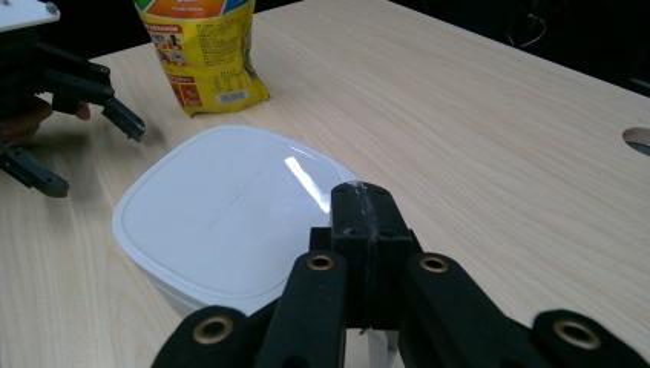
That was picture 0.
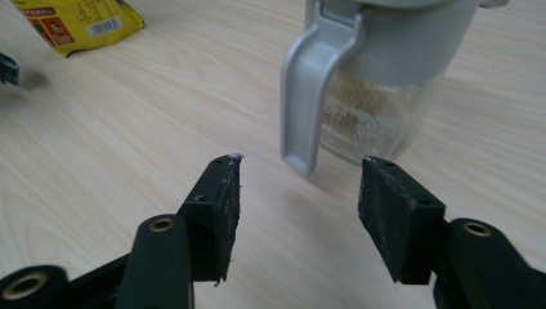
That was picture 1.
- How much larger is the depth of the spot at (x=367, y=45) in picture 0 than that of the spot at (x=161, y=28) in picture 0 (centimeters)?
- It's 18.0 centimetres deeper.
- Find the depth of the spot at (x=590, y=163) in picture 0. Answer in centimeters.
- Roughly 29.3 centimetres.
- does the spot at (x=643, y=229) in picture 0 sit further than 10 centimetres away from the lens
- yes
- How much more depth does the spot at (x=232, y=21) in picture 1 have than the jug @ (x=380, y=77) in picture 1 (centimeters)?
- About 19.0 centimetres.
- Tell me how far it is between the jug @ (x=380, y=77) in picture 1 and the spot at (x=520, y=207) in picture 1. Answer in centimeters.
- Approximately 11.7 centimetres.
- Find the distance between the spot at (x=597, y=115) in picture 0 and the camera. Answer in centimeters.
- Roughly 34.2 centimetres.
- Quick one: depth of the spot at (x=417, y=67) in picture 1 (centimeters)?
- Its depth is about 12.1 centimetres.
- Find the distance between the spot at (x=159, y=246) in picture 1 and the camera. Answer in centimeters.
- It's about 6.0 centimetres away.
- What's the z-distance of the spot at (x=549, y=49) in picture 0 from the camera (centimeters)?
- 139.7 centimetres from the camera.
